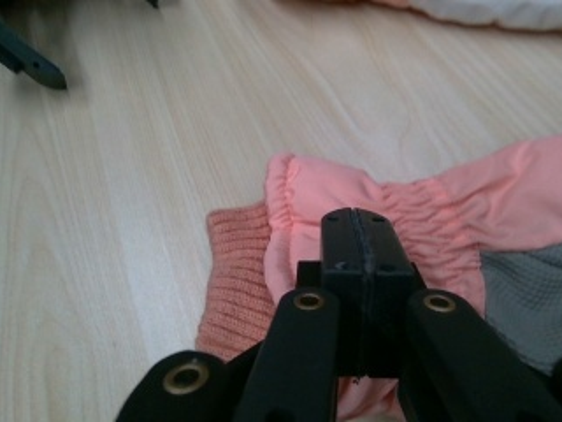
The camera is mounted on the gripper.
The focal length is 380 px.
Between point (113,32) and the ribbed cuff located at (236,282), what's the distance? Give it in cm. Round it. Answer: It comes to 20 centimetres.
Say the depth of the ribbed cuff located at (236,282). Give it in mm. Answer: It's 148 millimetres away.
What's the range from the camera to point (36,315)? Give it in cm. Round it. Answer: That's 17 centimetres.
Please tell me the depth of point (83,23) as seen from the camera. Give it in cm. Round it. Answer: Point (83,23) sits about 27 centimetres away.
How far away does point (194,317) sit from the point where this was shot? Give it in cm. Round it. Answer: Around 16 centimetres.
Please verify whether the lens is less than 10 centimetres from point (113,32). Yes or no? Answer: no
